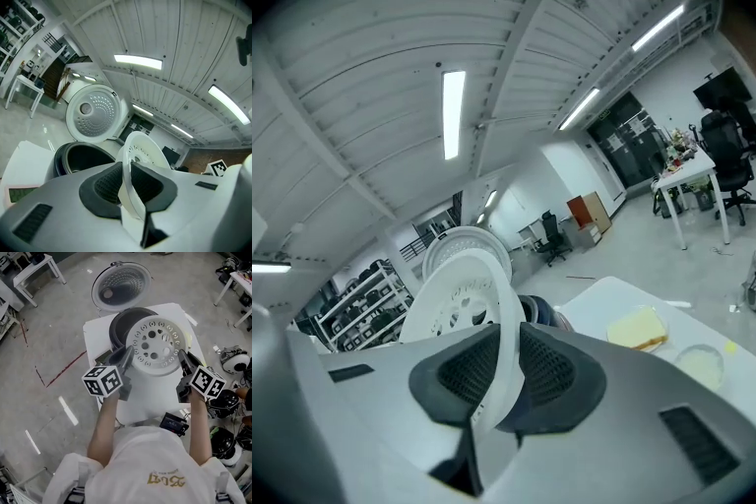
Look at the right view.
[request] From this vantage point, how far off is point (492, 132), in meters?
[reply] 2.284 m.
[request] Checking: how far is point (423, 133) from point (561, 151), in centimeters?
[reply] 294.8 cm.
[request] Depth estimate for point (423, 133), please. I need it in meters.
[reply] 1.539 m.
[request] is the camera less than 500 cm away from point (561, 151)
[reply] Yes.
